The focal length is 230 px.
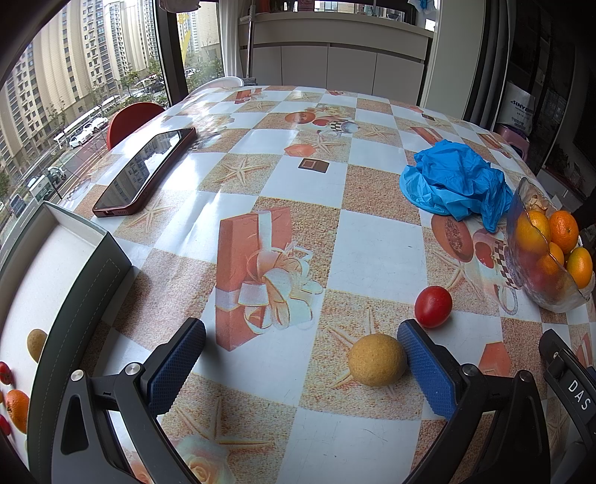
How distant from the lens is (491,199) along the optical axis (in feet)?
0.470

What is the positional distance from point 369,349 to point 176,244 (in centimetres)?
14.0

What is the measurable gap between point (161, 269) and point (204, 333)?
61mm

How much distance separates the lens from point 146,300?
12.1 cm

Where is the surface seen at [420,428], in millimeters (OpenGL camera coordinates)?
(61, -88, -79)

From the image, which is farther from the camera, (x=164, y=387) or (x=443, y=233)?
(x=443, y=233)

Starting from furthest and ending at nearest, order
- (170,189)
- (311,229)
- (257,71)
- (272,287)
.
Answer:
(257,71) > (170,189) > (311,229) > (272,287)

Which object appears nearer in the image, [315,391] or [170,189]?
[315,391]

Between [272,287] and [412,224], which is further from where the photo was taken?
[412,224]

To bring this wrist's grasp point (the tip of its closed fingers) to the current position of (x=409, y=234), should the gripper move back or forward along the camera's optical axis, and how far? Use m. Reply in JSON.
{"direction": "forward", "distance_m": 0.022}

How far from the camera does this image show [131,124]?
58.9cm

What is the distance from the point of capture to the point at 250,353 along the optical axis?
106 millimetres

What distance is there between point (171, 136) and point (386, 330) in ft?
1.066

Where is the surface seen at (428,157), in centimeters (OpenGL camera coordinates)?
(11.8, 8.9, -17.4)

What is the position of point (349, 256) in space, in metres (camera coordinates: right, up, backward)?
(0.031, -0.001, -0.141)

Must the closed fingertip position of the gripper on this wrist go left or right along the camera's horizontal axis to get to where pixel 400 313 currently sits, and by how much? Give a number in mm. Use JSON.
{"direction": "right", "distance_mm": 57}

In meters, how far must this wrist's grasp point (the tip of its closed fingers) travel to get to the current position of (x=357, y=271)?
0.042

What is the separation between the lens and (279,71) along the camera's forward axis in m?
1.112

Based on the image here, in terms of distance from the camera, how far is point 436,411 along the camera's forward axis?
0.186ft

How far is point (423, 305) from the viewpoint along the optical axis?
105mm

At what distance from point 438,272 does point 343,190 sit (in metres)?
0.098

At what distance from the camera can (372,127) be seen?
0.266 m

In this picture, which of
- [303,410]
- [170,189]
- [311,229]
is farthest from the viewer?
[170,189]

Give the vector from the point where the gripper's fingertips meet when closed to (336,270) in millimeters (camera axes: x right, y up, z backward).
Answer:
(22, 25, -5)

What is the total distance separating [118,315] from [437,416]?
0.200m

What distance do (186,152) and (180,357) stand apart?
24.0 centimetres

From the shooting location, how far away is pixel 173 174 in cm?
20.2
